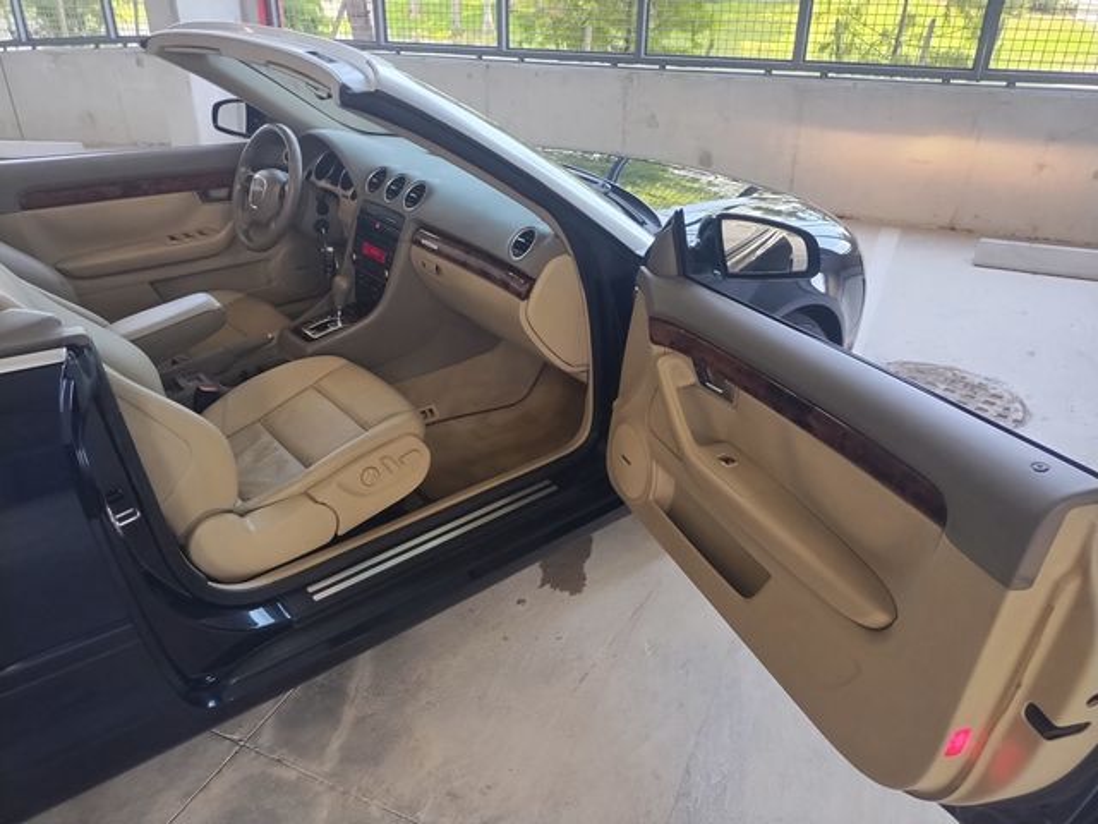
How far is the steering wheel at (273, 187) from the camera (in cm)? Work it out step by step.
Edge pixels: (280, 123), (257, 251)
Real span ≈ 38.3 cm
Span in the image = √((280 - 257)² + (251 - 123)²) = 130 px
Focal length ≈ 790 px
Distance from the camera = focal length · real span / span in the image = 790 · 38.3 / 130 = 232.7 cm
